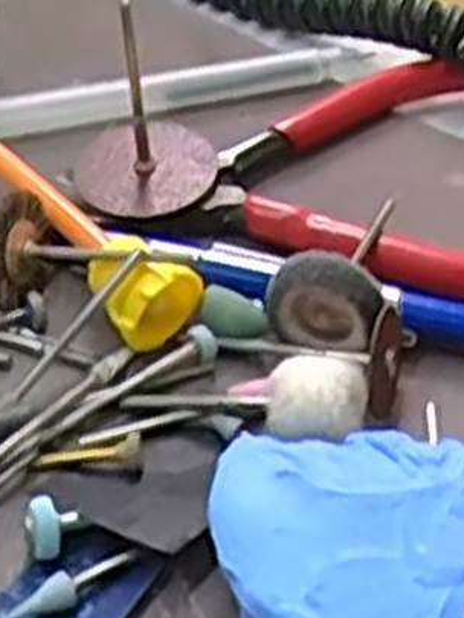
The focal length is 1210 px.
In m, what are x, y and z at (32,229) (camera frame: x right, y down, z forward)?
(-0.041, -0.016, 0.249)

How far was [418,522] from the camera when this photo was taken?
0.192 metres

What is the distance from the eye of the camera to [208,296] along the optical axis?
0.246 metres

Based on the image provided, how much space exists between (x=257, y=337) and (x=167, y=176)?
48 millimetres

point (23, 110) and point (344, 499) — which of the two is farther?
point (23, 110)

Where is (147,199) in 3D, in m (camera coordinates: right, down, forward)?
(-0.019, -0.024, 0.266)

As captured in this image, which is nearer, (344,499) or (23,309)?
(344,499)

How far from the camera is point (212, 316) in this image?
245 millimetres

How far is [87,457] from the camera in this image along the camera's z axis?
224 mm

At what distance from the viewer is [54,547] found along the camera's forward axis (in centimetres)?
20.8

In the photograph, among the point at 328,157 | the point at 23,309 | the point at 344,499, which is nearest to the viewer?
the point at 344,499

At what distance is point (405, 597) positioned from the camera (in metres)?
0.182

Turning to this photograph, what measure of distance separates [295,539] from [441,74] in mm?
155

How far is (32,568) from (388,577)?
0.201 feet

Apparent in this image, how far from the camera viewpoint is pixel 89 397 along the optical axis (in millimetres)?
232

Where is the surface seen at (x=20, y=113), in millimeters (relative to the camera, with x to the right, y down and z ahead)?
(-52, -48, 295)

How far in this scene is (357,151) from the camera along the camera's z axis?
0.964 feet

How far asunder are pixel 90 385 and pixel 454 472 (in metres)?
0.072

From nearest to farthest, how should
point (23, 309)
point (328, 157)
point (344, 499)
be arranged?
point (344, 499)
point (23, 309)
point (328, 157)

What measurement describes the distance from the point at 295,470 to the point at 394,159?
11.4 centimetres

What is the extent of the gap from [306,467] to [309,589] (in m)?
0.025

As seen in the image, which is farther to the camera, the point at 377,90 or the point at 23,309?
the point at 377,90

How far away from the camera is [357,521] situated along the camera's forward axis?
0.192m
